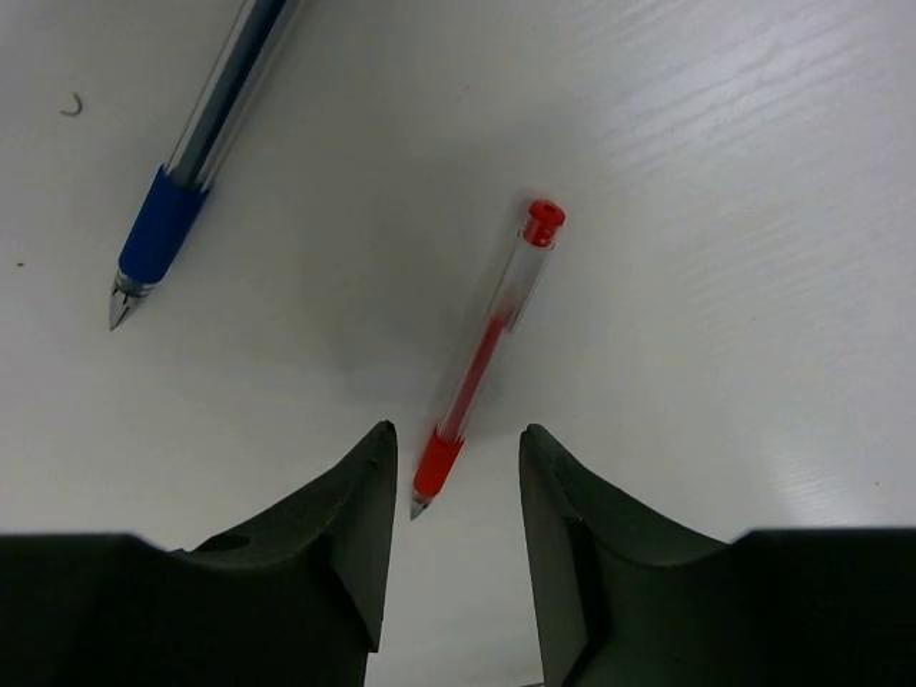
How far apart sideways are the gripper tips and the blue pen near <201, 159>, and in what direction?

My estimate is 5.1 cm left.

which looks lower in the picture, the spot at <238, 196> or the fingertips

In the picture, the fingertips appear lower than the spot at <238, 196>.

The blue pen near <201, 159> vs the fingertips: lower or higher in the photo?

In the photo, the blue pen near <201, 159> appears higher than the fingertips.

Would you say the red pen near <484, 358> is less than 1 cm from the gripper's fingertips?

no

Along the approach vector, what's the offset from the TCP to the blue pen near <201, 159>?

Approx. 2.3 cm.

